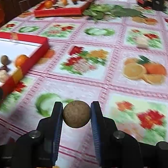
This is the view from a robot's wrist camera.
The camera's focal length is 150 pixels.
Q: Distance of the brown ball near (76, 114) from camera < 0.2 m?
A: yes
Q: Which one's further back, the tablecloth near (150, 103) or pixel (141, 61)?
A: pixel (141, 61)
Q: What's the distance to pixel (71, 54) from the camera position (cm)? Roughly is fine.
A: approx. 33 cm
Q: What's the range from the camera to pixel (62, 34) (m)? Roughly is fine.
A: approx. 0.40 m
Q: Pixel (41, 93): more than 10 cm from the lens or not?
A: yes
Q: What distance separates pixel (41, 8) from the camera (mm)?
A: approx. 557 mm
